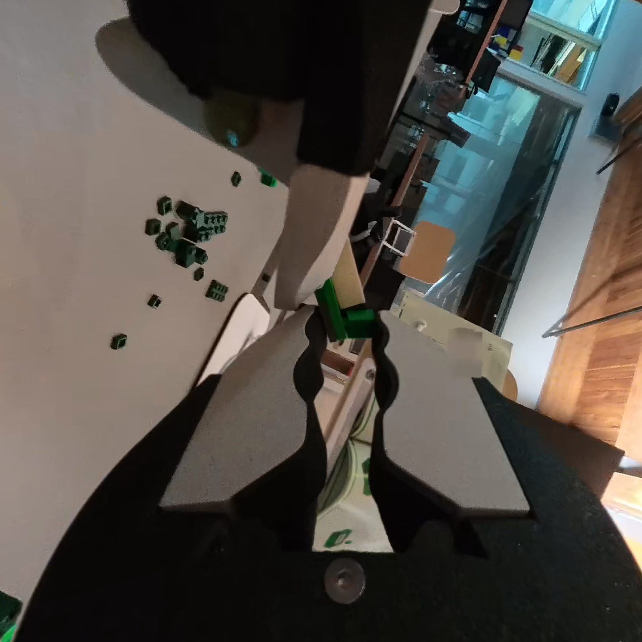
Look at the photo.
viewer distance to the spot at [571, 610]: 2 in
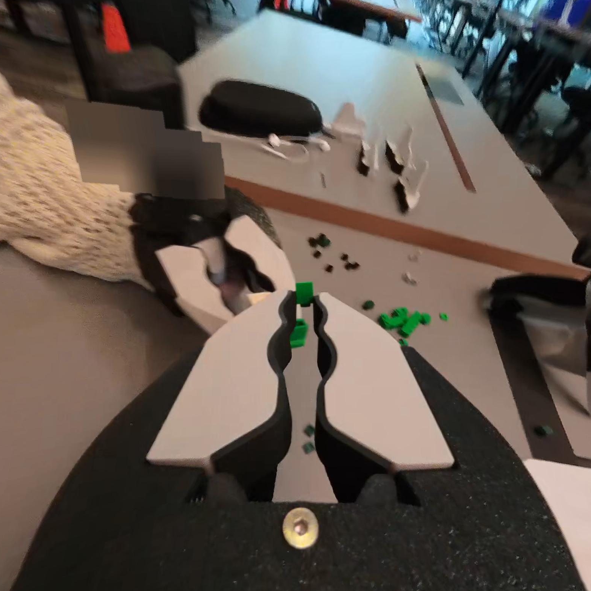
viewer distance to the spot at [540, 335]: 15 in
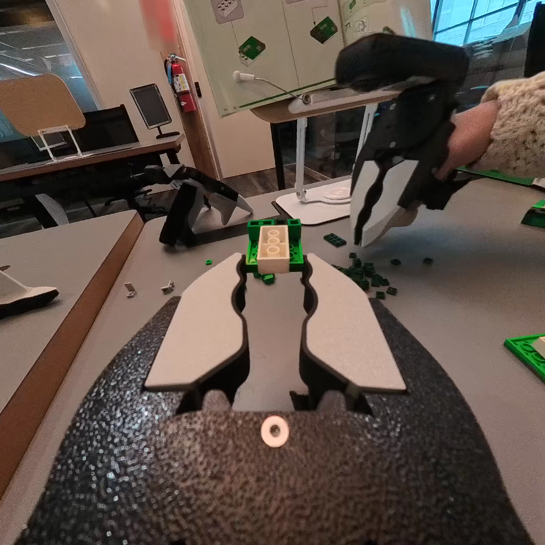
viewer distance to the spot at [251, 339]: 8 in
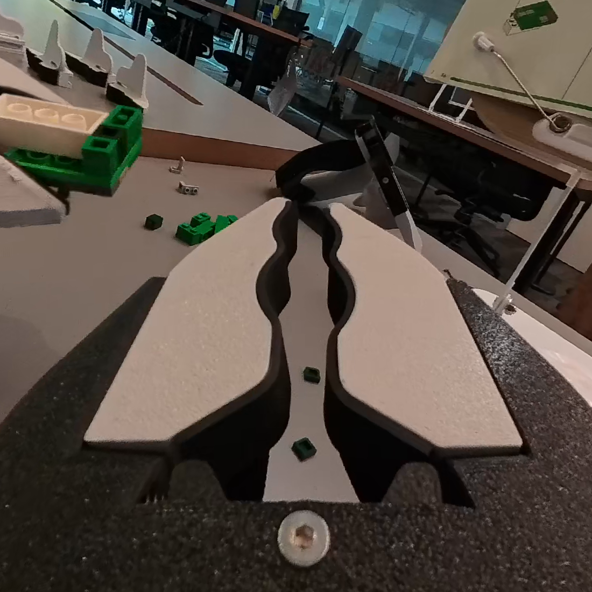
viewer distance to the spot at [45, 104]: 5 in
